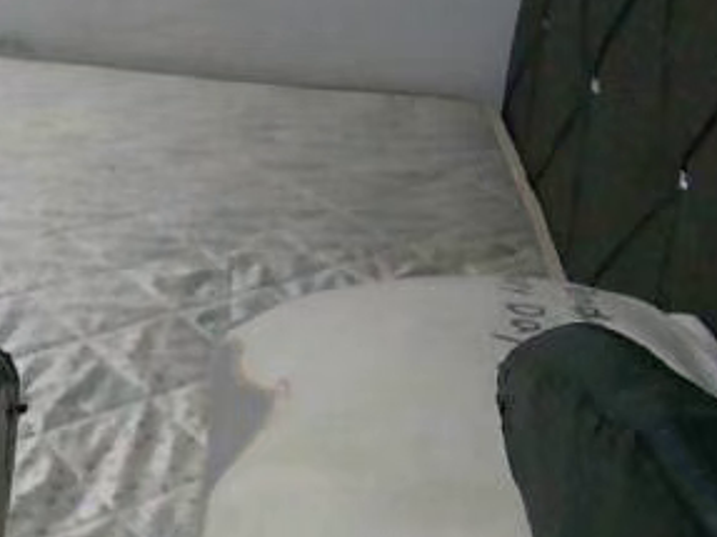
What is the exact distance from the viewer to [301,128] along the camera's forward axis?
4.238ft

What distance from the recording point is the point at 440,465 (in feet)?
1.551

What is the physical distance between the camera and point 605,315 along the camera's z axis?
63.0 centimetres

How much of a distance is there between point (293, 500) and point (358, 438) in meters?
0.048

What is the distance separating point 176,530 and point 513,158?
0.759 metres

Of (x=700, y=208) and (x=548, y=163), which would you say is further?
(x=548, y=163)

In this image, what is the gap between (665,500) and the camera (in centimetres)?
7.7

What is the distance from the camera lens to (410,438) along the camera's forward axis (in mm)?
493

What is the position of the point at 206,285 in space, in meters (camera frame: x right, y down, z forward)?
(-0.138, 0.016, 0.917)

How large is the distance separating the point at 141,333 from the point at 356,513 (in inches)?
16.62

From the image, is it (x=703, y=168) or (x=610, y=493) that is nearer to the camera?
(x=610, y=493)

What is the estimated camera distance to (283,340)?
647mm

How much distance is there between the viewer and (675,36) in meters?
0.816

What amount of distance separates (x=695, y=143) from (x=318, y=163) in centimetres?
52.5

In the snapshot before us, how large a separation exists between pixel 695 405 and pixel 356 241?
94.7 cm

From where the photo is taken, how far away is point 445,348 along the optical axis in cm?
56.6

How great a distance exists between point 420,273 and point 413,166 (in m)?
0.263

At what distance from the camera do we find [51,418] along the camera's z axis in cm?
71.8

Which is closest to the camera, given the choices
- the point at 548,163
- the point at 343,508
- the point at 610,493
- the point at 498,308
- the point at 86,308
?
the point at 610,493

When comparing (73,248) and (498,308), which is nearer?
(498,308)

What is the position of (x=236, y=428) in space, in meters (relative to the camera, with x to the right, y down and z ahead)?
(-0.070, 0.092, 0.580)

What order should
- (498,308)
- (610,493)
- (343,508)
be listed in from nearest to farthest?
(610,493)
(343,508)
(498,308)

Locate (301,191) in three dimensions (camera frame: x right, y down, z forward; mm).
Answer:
(-64, -84, 1127)
